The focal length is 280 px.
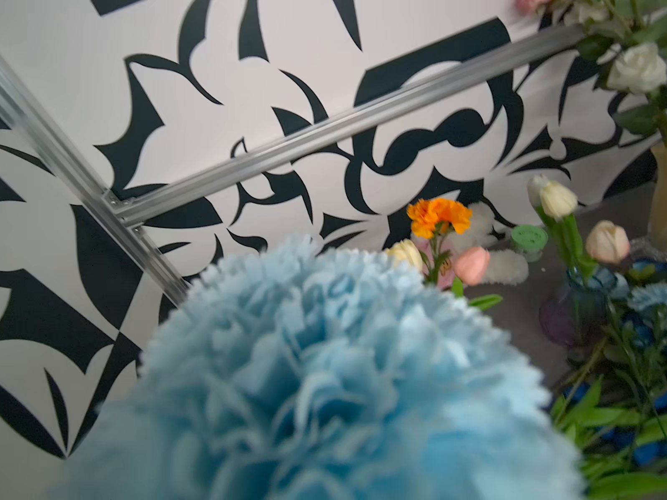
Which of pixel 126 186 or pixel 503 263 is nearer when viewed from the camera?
pixel 126 186

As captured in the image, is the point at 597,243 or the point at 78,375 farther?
the point at 78,375

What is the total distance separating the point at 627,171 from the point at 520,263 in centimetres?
44.5

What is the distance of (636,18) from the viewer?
0.404m

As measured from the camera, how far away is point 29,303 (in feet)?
1.069

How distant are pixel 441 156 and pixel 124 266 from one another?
0.657 m

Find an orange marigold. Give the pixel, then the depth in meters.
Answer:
(438, 215), 0.342 meters

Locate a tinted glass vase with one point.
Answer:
(570, 316)

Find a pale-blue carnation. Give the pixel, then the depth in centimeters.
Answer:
[323, 381], 5.4 centimeters

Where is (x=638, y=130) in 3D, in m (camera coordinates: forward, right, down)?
(0.439, 0.449, -0.167)

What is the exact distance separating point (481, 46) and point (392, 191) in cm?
27.3

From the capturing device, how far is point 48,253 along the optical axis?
368 mm

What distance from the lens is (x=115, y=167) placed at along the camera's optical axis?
418 millimetres

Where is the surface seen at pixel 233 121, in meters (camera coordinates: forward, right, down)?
(0.436, -0.163, -0.195)

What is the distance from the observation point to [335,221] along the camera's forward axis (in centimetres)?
61.3

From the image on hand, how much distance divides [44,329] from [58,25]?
14.03 inches

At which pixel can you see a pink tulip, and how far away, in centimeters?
[471,264], 32.5 centimeters

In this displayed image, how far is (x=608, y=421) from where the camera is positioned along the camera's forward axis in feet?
1.382

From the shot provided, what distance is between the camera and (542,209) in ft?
1.323

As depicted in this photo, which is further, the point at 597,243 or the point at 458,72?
the point at 458,72

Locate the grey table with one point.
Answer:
(523, 321)

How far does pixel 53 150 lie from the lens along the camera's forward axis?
376 millimetres

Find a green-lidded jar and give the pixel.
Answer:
[529, 237]
